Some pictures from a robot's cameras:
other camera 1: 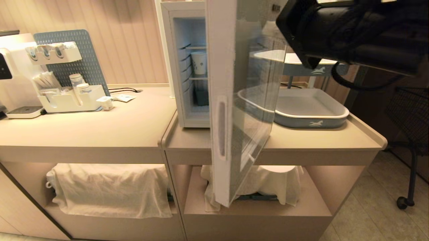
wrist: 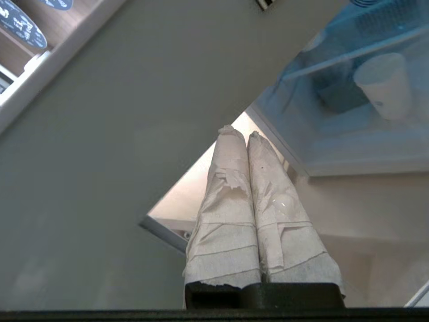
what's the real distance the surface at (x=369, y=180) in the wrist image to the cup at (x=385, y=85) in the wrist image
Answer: It comes to 6.7 in.
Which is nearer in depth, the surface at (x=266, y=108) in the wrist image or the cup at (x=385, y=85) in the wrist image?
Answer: The nearer one is the cup at (x=385, y=85) in the wrist image.
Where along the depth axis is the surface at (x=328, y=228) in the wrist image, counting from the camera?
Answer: It's roughly 20.2 in from the lens.
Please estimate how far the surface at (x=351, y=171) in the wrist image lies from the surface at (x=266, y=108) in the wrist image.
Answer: Close to 7.7 in.
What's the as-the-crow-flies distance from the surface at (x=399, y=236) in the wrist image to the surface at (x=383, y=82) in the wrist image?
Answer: I'd say 9.3 in.
